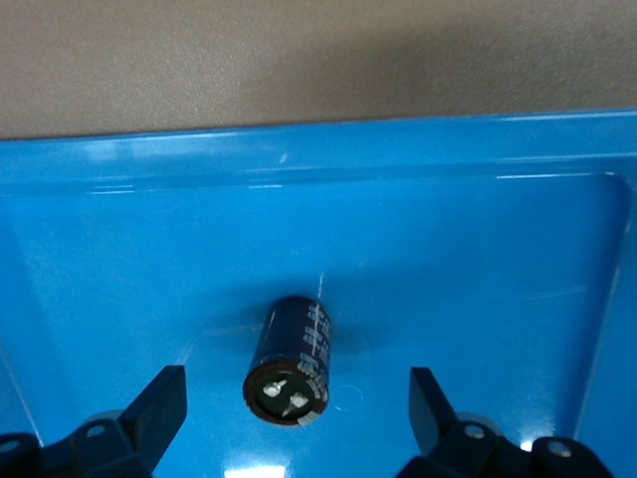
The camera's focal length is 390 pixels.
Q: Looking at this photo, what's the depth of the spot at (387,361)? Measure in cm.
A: 18cm.
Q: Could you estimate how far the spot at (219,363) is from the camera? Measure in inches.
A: 7in, roughly.
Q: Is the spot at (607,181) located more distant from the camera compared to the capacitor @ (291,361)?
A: Yes
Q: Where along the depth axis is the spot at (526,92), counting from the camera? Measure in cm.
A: The depth is 14cm.
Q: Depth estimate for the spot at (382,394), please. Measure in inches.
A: The camera is 7in from the spot at (382,394).
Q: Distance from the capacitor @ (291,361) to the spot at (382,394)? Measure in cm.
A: Approximately 8cm.
